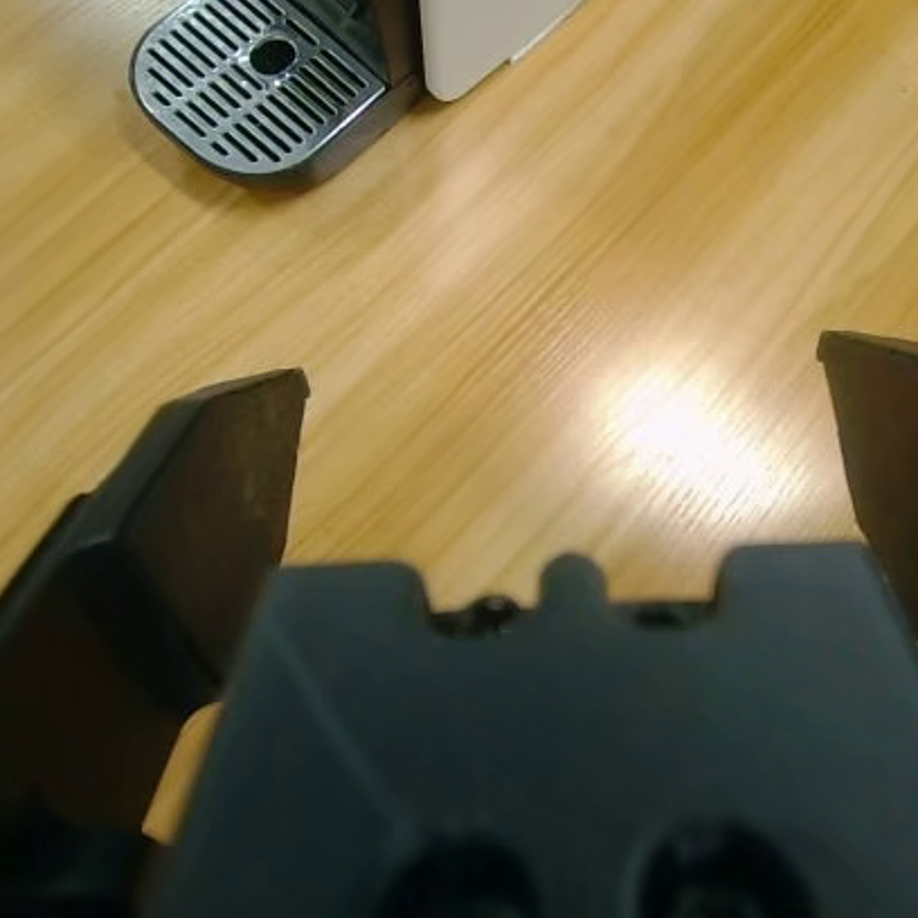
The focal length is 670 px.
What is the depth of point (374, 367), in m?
0.28
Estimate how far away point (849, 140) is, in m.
0.34
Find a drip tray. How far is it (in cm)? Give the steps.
Position in the image: (239, 75)
Edges: (168, 15), (341, 163)
Apparent span = sqrt((341 - 168)**2 + (163 - 15)**2) = 228 px
Actual span ~ 8.8 cm
Depth = focal length * actual span / apparent span = 670 * 8.8 / 228 = 25.9 cm
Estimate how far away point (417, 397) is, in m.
0.28
